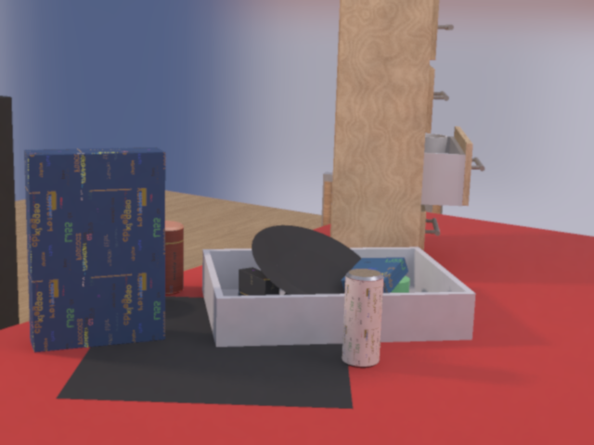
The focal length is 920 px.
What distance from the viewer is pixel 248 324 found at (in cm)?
137.7

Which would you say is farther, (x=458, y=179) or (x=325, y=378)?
(x=458, y=179)

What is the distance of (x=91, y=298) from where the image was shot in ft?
4.405

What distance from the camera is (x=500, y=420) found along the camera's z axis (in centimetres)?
115.0

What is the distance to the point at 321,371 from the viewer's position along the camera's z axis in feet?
4.241

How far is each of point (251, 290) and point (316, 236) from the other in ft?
0.582

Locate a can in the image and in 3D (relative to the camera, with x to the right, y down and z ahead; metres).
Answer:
(362,318), at (0.091, 0.134, 1.289)

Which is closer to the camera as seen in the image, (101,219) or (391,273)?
(101,219)

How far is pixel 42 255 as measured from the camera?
130.3cm

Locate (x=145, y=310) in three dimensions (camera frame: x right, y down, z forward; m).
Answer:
(-0.226, 0.131, 1.377)

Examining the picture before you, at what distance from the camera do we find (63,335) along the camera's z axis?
4.391 ft

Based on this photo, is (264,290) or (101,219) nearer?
(101,219)

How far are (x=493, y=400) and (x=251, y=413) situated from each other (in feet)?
1.048

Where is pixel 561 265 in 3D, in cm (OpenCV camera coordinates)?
(55.1, 9.0, 192.0)

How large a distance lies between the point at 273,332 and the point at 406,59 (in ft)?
1.953

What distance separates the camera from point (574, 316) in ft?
5.181

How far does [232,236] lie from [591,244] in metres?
3.975

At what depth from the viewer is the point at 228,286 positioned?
1.661m
